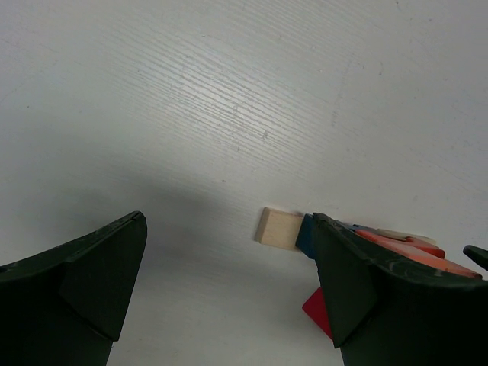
<question>whats the distance gripper tips -> the red block
[mm] No need to be exact.</question>
<answer>184 millimetres</answer>
